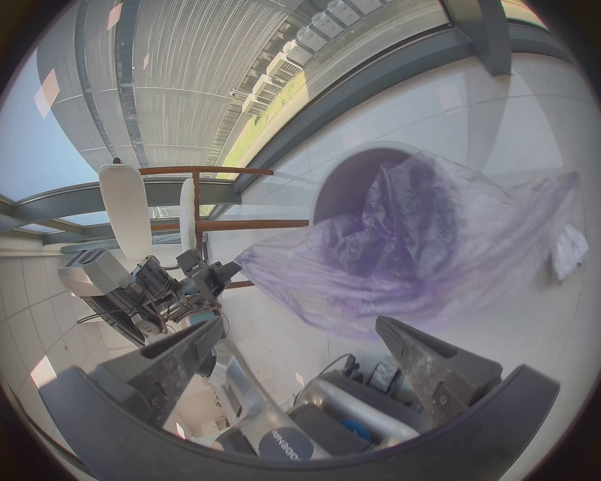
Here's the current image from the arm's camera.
### Give me the depth of pixel (390, 145).
The camera is 154mm from pixel (390, 145).

### how far is pixel (285, 195) from pixel (304, 131) in real life
It's about 288mm.

### pixel (304, 131) further from lens than pixel (361, 374)
Yes or no?
Yes

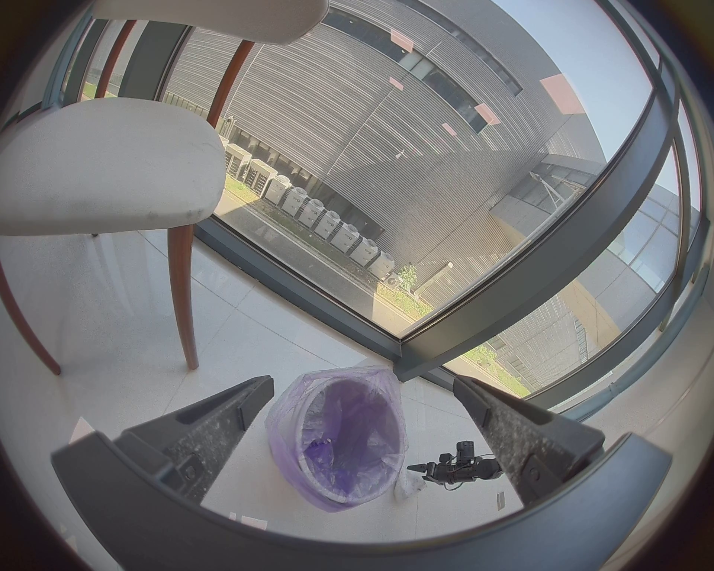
### Give me the depth of pixel (391, 126).
The camera is 433mm from pixel (391, 126).

### how far is pixel (393, 418) from pixel (314, 206) in real life
It's about 593mm.

### pixel (314, 206) further from lens than pixel (185, 238)
Yes or no?
Yes

